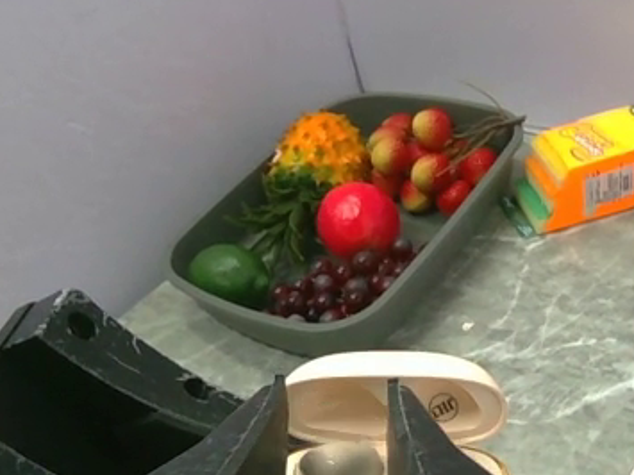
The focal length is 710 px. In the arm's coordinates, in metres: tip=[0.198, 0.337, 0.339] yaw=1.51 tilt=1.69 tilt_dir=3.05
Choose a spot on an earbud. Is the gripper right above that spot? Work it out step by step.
Earbud: at (340, 472)
Spot straight below the gripper: (354, 449)
Offset right in the picture ≈ -0.004 m
Offset up in the picture ≈ -0.005 m
Picture right, in the arm's axes = (cos(yaw), sin(yaw)) = (cos(1.51), sin(1.51)) = (0.061, 0.998)
Picture up, in the arm's axes = (-sin(yaw), cos(yaw)) = (-0.998, 0.061)
Move = offset right · picture right + offset up · picture up = -0.004 · (0.061, 0.998) + (-0.005) · (-0.998, 0.061) = (0.005, -0.004) m
Target = tip + move = (0.198, 0.337) + (0.005, -0.004) = (0.203, 0.333) m
Distance to move = √(0.005² + (-0.004)²) = 0.006 m
Lined up (within 0.02 m)? 0.006 < 0.02, so yes
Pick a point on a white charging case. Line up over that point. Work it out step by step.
White charging case: at (336, 395)
Spot straight below the gripper: (354, 449)
Offset right in the picture ≈ -0.003 m
Offset up in the picture ≈ 0.009 m
Picture right, in the arm's axes = (cos(yaw), sin(yaw)) = (cos(1.51), sin(1.51)) = (0.061, 0.998)
Picture up, in the arm's axes = (-sin(yaw), cos(yaw)) = (-0.998, 0.061)
Move = offset right · picture right + offset up · picture up = -0.003 · (0.061, 0.998) + 0.009 · (-0.998, 0.061) = (-0.009, -0.002) m
Target = tip + move = (0.198, 0.337) + (-0.009, -0.002) = (0.189, 0.335) m
Distance to move = √((-0.009)² + (-0.002)²) = 0.009 m
Lined up already (within 0.02 m)? 0.009 < 0.02, so yes
